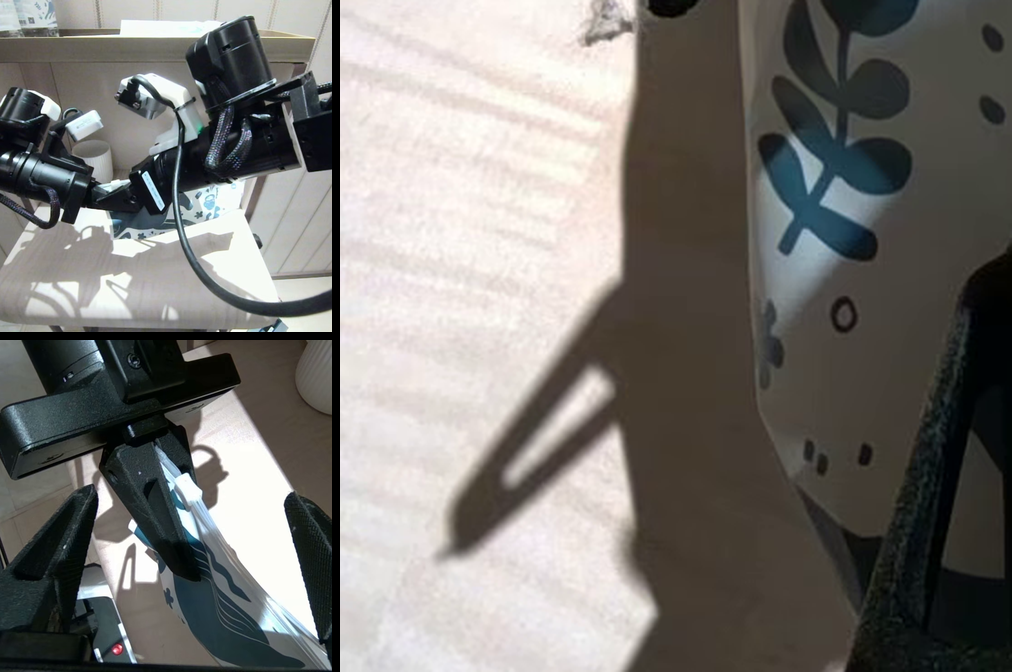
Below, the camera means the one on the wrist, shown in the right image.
From the viewpoint of this photo, the surface at (787, 548) is 0.24m away.
Looking at the surface at (624, 458) and the surface at (916, 82), what sits nearer the lens is the surface at (916, 82).
Along the camera's viewing axis, the surface at (422, 469) is 0.24m out.
In the real scene, the surface at (624, 458) and the surface at (424, 590) are separated by 0.04m, point to point.
When the surface at (424, 590) and the surface at (702, 213) are compared by camera distance, the farther is the surface at (702, 213).
Measured from the camera, the surface at (740, 445) is 0.25m away.
